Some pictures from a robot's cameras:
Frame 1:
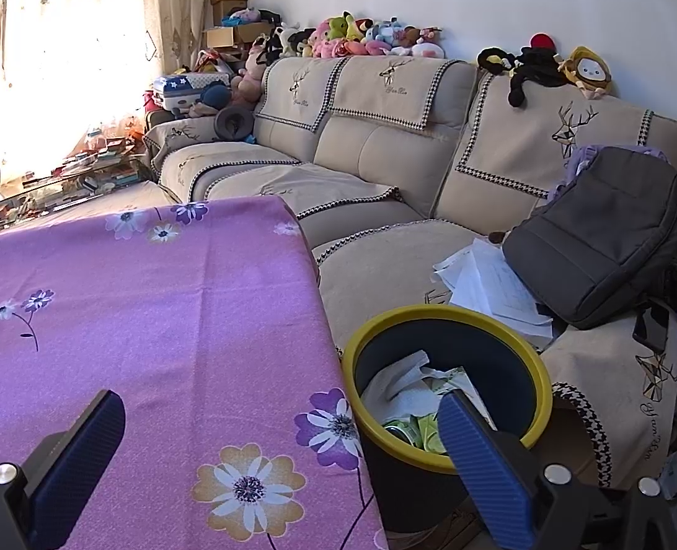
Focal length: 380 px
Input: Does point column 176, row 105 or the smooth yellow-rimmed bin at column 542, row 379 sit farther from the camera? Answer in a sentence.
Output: Point column 176, row 105 is more distant.
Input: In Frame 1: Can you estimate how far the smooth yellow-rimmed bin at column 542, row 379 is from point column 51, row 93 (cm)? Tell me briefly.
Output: About 307.9 centimetres apart.
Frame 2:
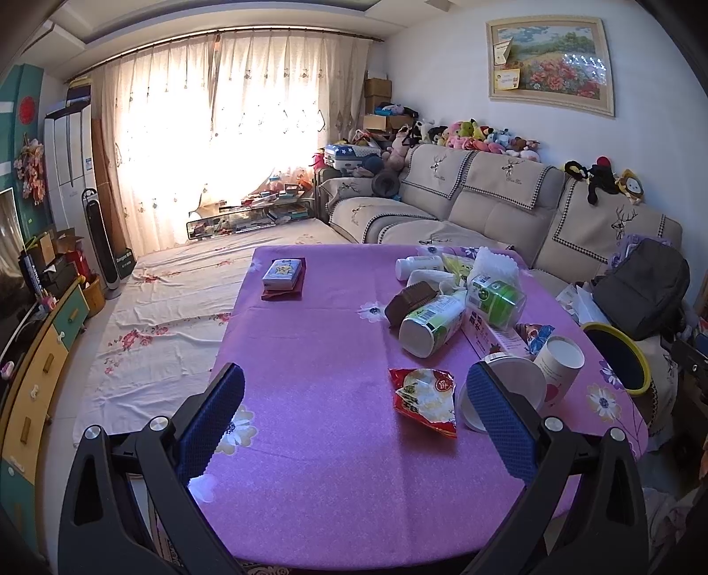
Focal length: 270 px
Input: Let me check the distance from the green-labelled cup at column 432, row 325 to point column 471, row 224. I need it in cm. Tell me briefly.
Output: Roughly 152.4 centimetres in a straight line.
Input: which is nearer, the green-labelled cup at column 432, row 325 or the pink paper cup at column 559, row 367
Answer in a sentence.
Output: The pink paper cup is the nearer one.
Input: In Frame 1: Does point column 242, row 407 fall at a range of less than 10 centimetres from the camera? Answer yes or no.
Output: No
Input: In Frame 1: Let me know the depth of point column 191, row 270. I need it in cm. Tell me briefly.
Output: Looks like 43.3 centimetres.
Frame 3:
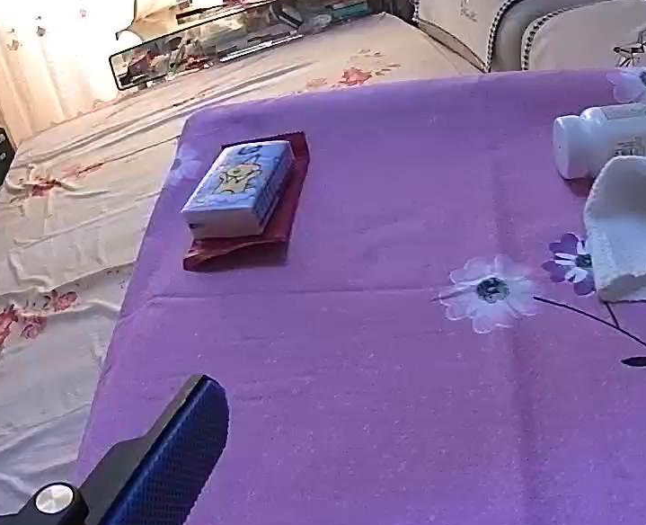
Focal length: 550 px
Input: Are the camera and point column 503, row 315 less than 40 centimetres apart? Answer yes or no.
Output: Yes
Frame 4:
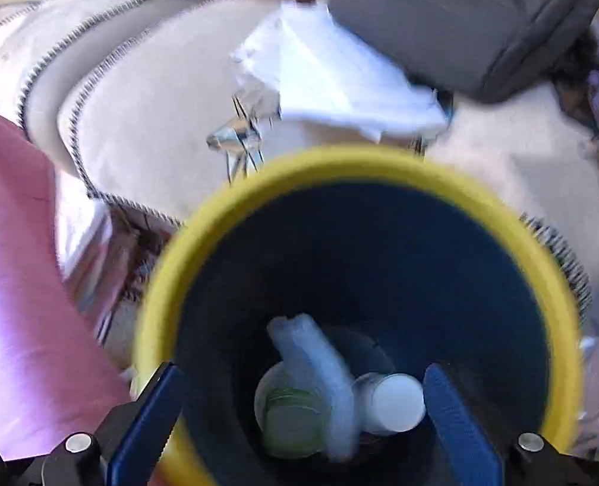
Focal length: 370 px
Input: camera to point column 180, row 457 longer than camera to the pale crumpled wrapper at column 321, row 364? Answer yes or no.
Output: No
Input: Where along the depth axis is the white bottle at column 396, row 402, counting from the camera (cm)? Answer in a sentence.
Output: It's 26.6 centimetres away.
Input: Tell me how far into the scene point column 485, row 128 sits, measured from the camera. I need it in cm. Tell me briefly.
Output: About 37.6 centimetres from the camera.
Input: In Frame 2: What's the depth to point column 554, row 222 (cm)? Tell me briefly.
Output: 113.8 centimetres, roughly.
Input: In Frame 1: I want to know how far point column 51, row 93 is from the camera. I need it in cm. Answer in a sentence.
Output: The depth is 192.1 centimetres.
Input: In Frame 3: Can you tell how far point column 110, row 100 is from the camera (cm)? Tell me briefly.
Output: 243.1 centimetres from the camera.
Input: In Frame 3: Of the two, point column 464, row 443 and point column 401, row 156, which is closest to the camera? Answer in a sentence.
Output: Point column 464, row 443 is closer.
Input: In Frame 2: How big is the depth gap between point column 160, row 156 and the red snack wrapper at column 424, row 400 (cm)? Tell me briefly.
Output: Something like 165.3 centimetres.
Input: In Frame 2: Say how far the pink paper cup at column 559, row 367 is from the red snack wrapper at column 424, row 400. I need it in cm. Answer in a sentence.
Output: I'd say 14.6 centimetres.
